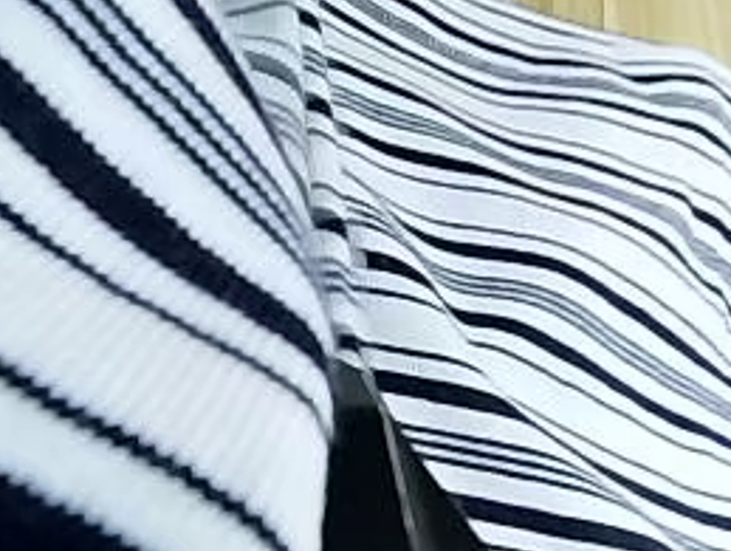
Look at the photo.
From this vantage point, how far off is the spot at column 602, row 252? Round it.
Approximately 0.20 m
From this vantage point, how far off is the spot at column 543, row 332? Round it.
Approximately 0.18 m
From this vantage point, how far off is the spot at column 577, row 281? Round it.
Approximately 0.19 m
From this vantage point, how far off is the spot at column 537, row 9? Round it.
Approximately 0.26 m
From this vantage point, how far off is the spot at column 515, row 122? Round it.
Approximately 0.22 m
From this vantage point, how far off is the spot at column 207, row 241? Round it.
Approximately 0.06 m
